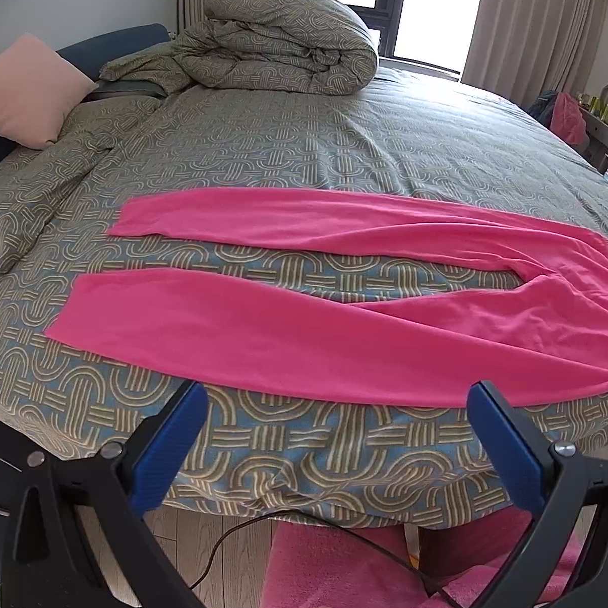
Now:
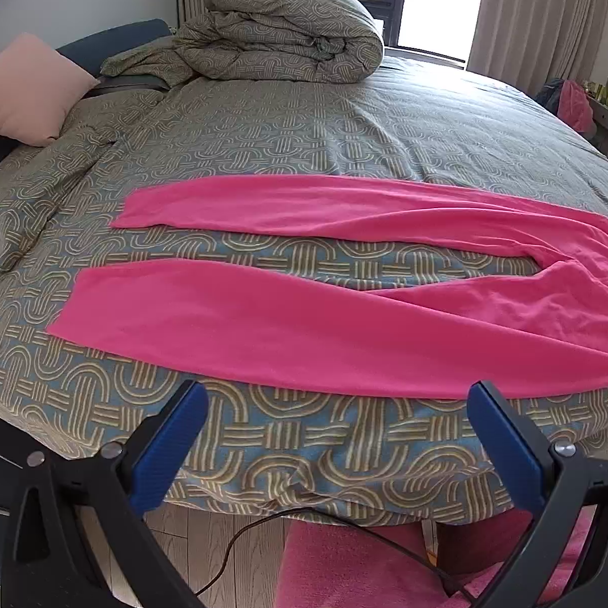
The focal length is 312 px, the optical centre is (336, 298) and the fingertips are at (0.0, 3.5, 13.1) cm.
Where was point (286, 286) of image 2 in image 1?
[275, 297]
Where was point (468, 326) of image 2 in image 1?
[445, 338]
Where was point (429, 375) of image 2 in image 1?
[408, 384]
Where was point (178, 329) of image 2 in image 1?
[171, 335]
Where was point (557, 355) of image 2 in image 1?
[535, 366]
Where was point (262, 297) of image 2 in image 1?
[252, 308]
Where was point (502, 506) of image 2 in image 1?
[480, 511]
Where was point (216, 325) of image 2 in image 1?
[208, 333]
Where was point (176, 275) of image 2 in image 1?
[170, 283]
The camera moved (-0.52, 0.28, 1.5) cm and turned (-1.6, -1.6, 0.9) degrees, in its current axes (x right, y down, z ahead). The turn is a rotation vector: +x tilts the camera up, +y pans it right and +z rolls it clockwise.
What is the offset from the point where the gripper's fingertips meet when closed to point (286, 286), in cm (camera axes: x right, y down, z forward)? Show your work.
Same point in image 1: (275, 297)
Lens distortion: small
Without the rotation = (275, 297) rotated by (1.6, 1.6, -0.9) degrees = (284, 289)
Disparity in y = 289 - 286 = 3 px, too small to triangulate
Depth by eye ~ 26.2 cm
Right of the camera = (x - centre x) * depth / focal length = (286 - 336) * 26.2 / 312 = -4.2 cm
Down from the camera = (y - centre y) * depth / focal length = (286 - 298) * 26.2 / 312 = -1.0 cm
Offset = (right, down, depth) - fingertips = (-4.2, -1.0, 26.2) - (0.0, 3.5, 13.1) = (-4.2, -4.5, 13.1) cm
Between the fingers? no
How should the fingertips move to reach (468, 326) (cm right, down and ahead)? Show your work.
Same point in image 1: (445, 338)
Lens distortion: too large to triangulate
Depth by eye ~ 24.2 cm
Right of the camera ~ 11.0 cm
Down from the camera ~ 2.4 cm
Offset = (right, down, depth) - fingertips = (11.0, 2.4, 24.2) - (0.0, 3.5, 13.1) = (11.0, -1.1, 11.1) cm
Between the fingers? no
